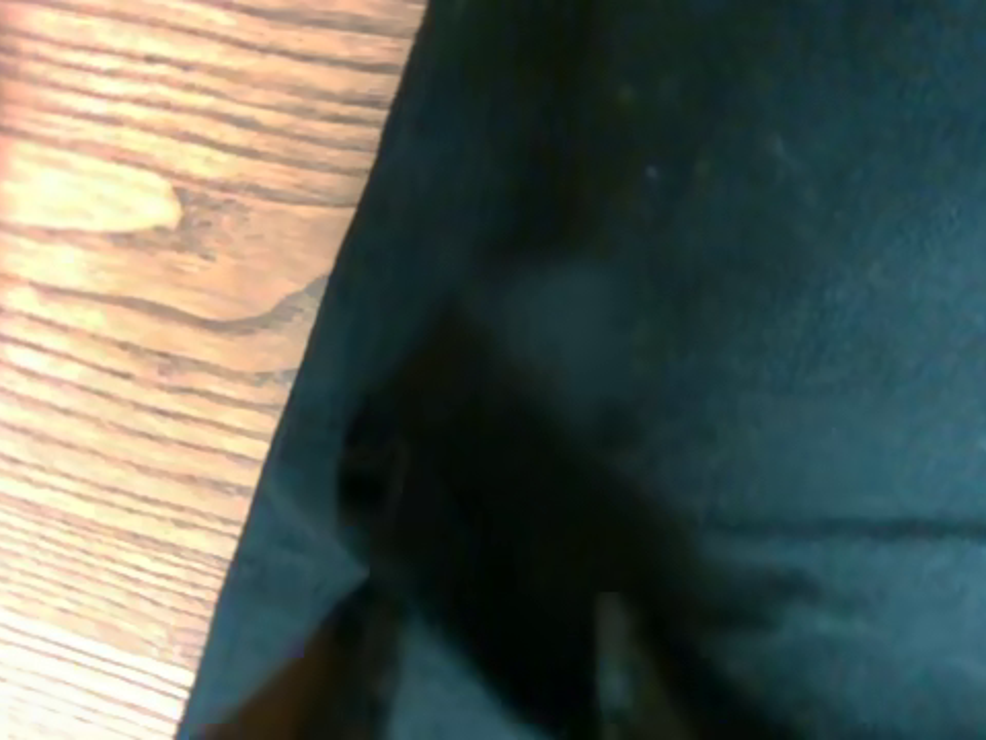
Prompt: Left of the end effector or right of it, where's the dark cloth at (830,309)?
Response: right

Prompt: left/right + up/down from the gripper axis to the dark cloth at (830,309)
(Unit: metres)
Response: right 0.052; up 0.035

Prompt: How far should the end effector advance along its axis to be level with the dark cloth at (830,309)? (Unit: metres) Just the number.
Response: 0.027

